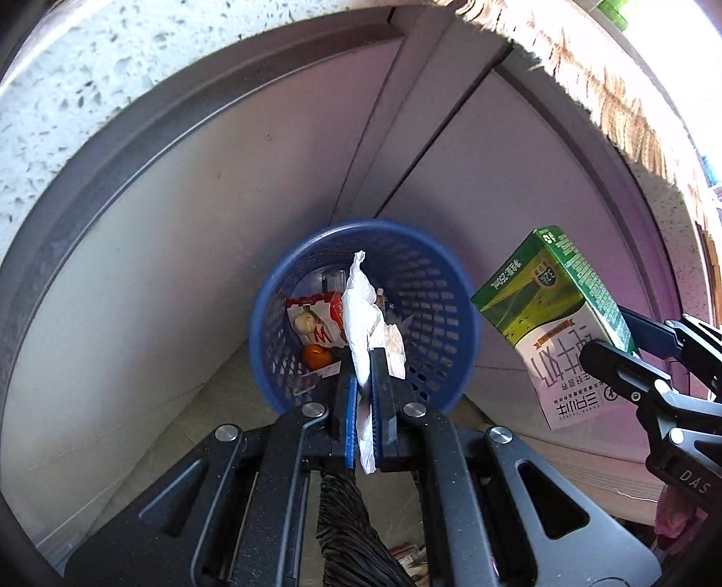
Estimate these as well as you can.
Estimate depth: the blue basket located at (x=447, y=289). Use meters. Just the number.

0.332

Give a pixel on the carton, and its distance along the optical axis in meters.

(x=560, y=316), 0.115 m

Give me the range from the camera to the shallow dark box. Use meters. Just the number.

Not in the image

